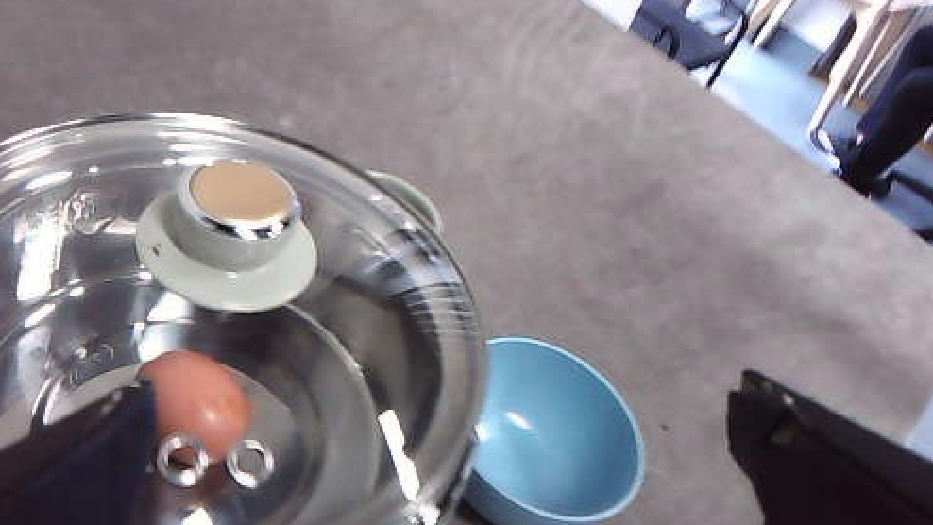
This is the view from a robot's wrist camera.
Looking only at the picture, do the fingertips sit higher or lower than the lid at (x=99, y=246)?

In the picture, the fingertips appear lower than the lid at (x=99, y=246).

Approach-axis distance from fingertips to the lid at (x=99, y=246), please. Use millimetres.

263 millimeters in the pointing direction.

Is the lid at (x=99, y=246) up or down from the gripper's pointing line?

Move the gripper down.

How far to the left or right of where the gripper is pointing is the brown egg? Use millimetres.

105 millimeters to the left, roughly.

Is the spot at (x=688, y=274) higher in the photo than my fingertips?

Yes.

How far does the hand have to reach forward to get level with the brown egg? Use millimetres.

It's 206 millimeters.

